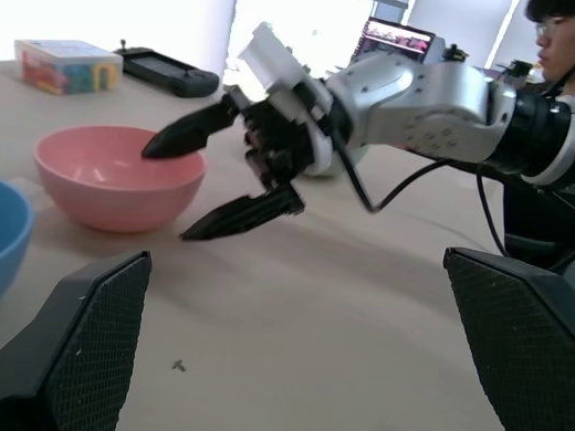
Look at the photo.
- Distance of the spot at <427, 218> from the lens? Answer in a sentence.
- The spot at <427, 218> lies at roughly 50.5 centimetres from the camera.
- For the spot at <145, 275> and the spot at <205, 130>, which is farther from the camera? Answer in a sentence.
- Given the spot at <145, 275> and the spot at <205, 130>, the farther one from the lens is the spot at <205, 130>.
- Can you estimate how far the spot at <427, 218> is from the spot at <205, 130>? Answer in a sentence.
- Taking depth into account, the spot at <205, 130> and the spot at <427, 218> are 29.0 centimetres apart.
- what depth is the spot at <284, 315> at
Answer in a sentence.
- The estimated depth of the spot at <284, 315> from the camera is 29.5 centimetres.
